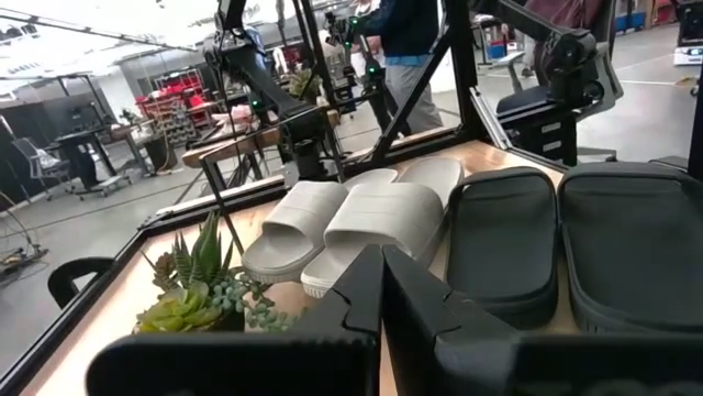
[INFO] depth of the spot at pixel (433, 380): 6 cm.
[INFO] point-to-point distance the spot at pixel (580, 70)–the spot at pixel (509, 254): 71 cm.
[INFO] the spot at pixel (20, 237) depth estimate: 412 cm.
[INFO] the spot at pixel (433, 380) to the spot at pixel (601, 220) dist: 27 cm.
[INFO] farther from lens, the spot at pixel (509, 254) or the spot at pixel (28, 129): The spot at pixel (28, 129).
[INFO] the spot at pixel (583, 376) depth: 4 cm.
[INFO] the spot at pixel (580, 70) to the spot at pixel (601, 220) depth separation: 51 cm.
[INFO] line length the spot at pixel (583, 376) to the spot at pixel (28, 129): 691 cm.
